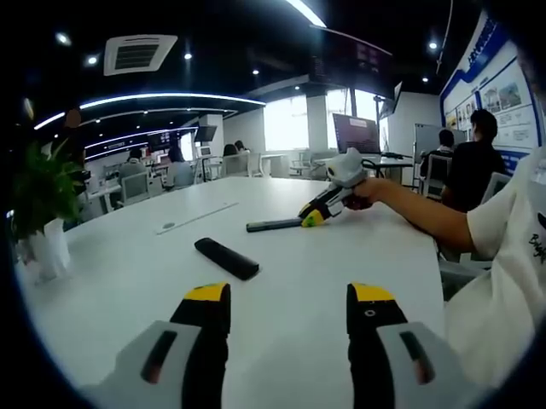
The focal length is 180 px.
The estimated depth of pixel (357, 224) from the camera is 15.2 inches.
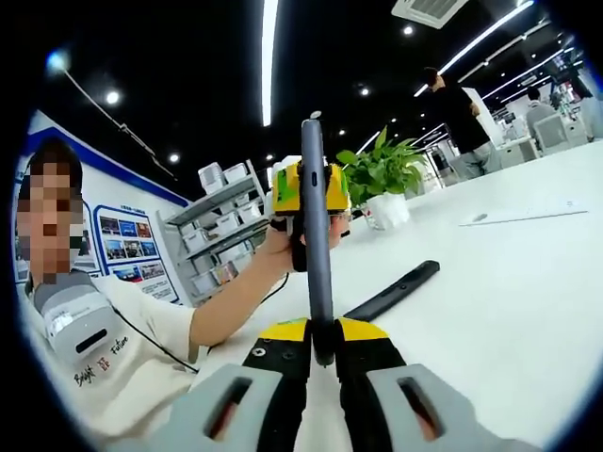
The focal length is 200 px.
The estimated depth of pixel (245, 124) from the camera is 110.3 inches.
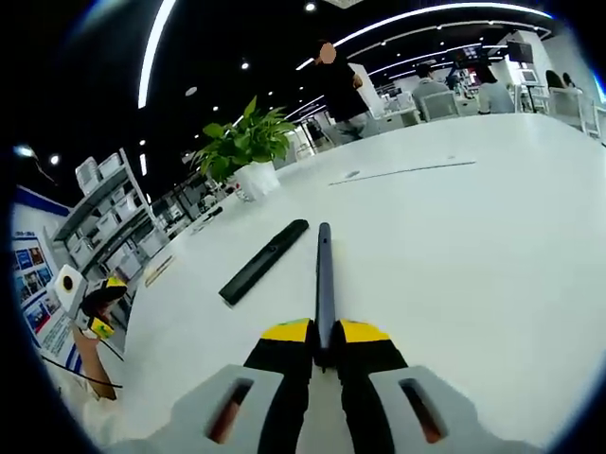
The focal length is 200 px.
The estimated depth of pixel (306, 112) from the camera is 199.1 inches.
